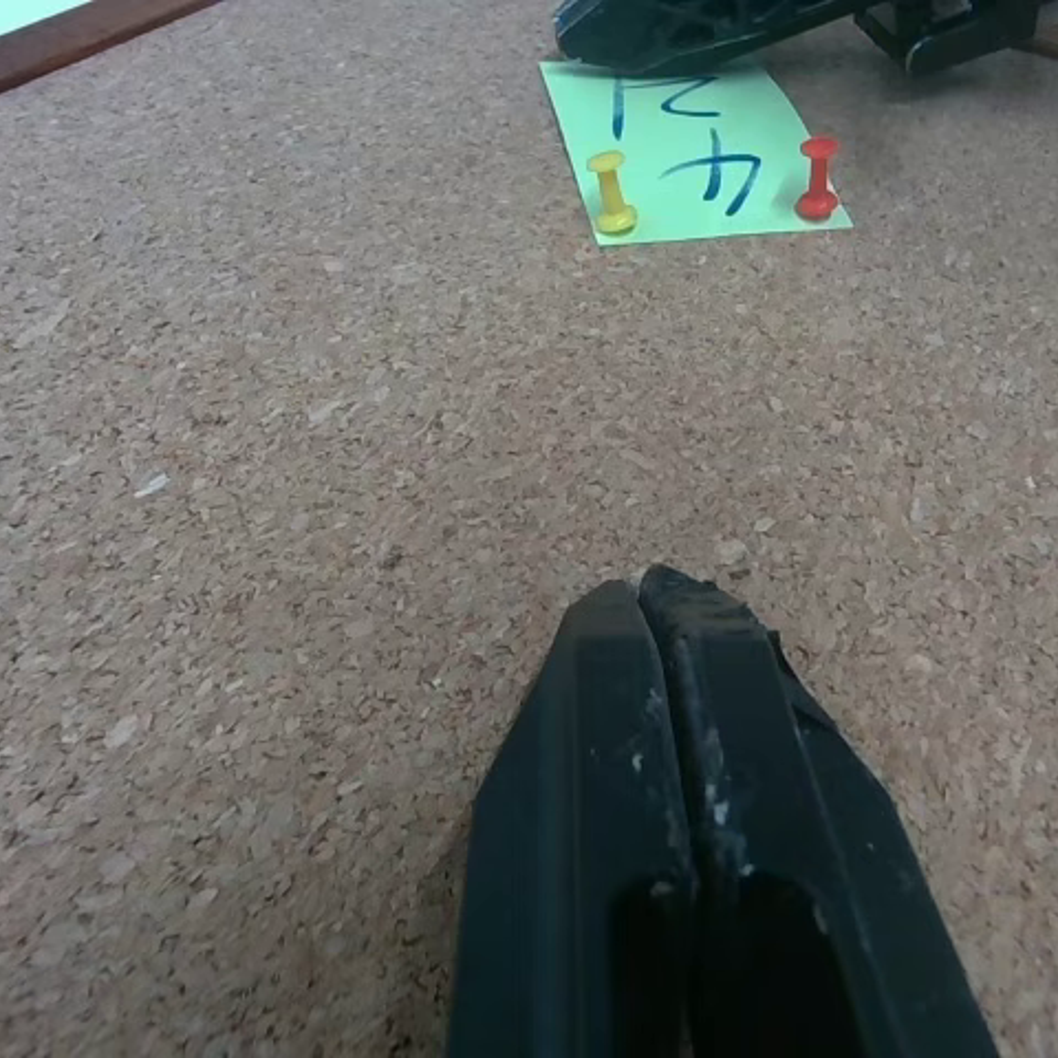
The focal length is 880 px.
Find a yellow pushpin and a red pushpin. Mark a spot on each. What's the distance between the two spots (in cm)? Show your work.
Yellow pushpin: pixel (620, 219), depth: about 15.6 cm
Red pushpin: pixel (816, 203), depth: about 16.2 cm
Offset in the image plane: about 3.7 cm
Depth offset = 16.2 - 15.6 = 0.6 cm
Straight-line distance = sqrt(offset in the image plane^2 + depth offset^2) = sqrt(3.7^2 + 0.6^2) = 3.7 cm
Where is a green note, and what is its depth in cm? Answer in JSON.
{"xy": [717, 166], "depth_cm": 17.4}
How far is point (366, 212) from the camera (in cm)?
15.7
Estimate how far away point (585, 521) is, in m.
0.115
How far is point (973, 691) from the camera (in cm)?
10.2
